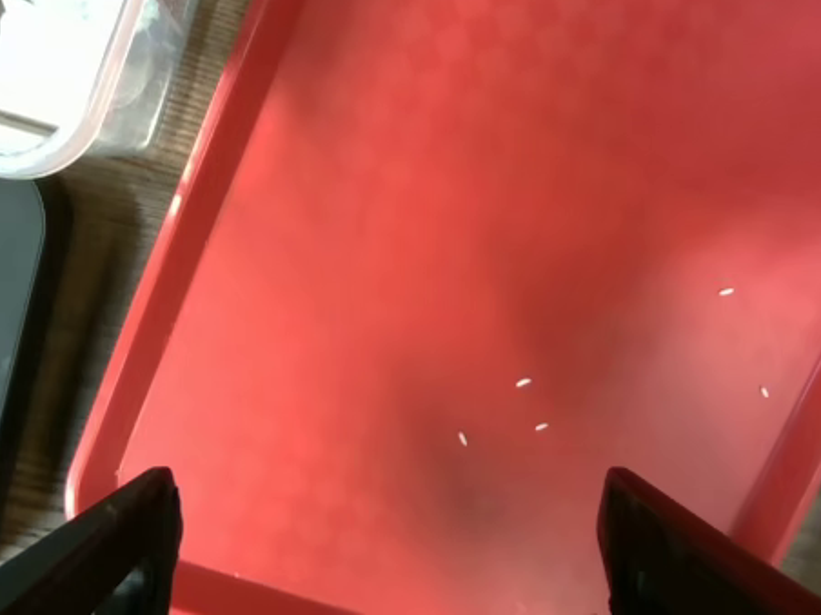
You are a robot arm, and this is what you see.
**Question:** For the TCP to reach the red tray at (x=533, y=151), what translation is needed in the TCP frame?
(A) right: 56 mm / up: 18 mm / forward: 166 mm (B) left: 56 mm / up: 18 mm / forward: 166 mm
**Answer:** A

